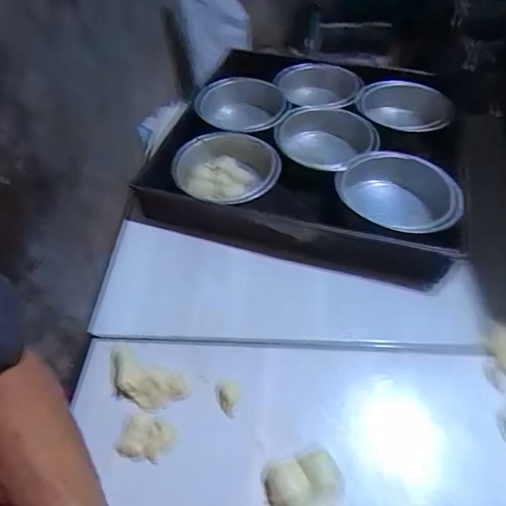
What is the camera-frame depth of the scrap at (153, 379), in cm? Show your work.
Edge pixels: (111, 354), (187, 394)
Physical span across the view ≈ 9.5 cm
Span in pixels = √((187 − 111)² + (394 − 354)²) = 86 px
Focal length ≈ 380 px
Depth = focal length × physical span / span in pixels = 380 × 9.5 / 86 = 42.0 cm
